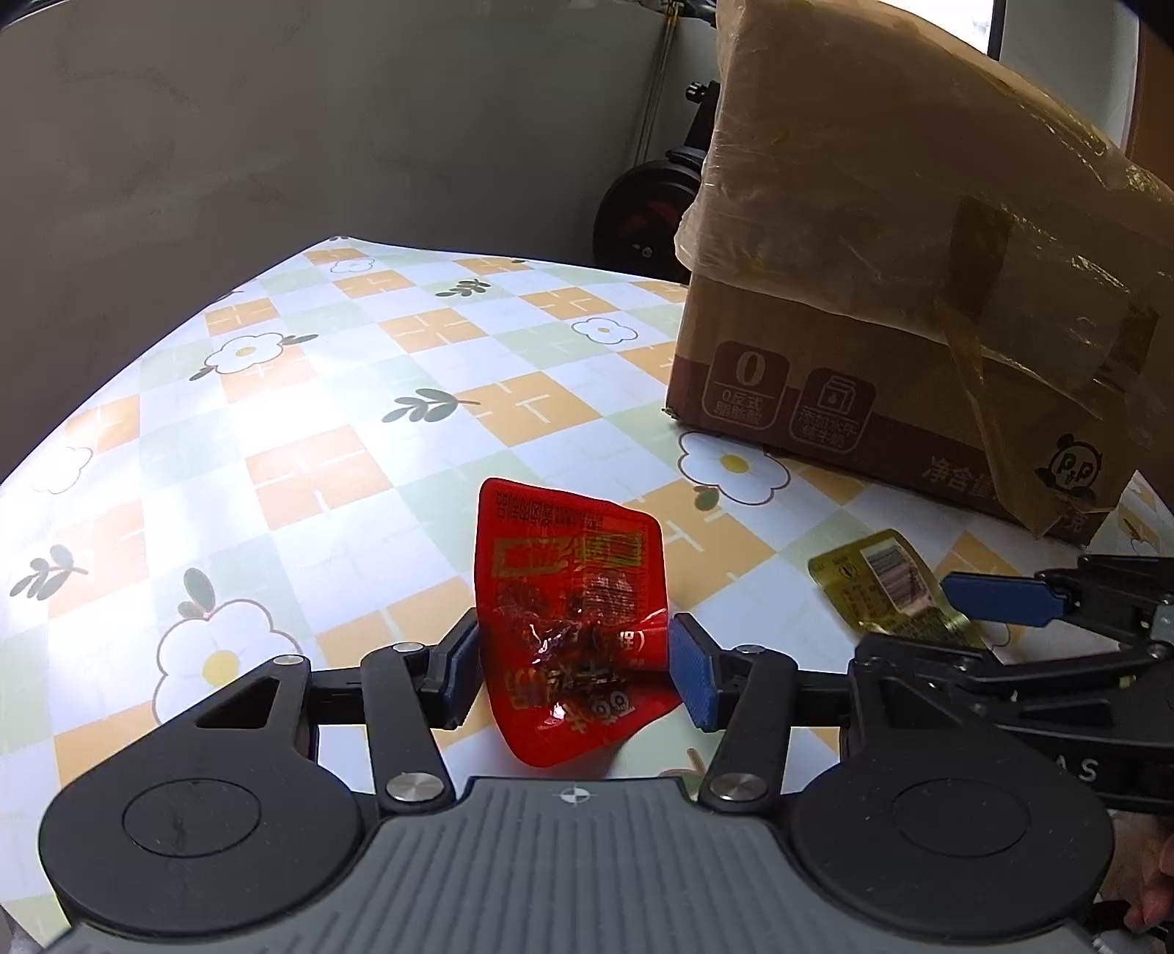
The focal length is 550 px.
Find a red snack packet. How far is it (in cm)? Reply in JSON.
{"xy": [580, 588], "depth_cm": 15.6}
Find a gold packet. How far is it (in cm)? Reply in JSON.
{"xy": [872, 580], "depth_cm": 19.1}
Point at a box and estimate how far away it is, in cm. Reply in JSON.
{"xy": [880, 293], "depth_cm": 19.7}
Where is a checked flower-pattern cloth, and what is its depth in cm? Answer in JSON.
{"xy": [330, 440], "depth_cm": 23.6}
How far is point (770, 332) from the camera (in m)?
0.227
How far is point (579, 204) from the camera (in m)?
1.325
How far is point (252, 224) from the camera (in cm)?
77.8
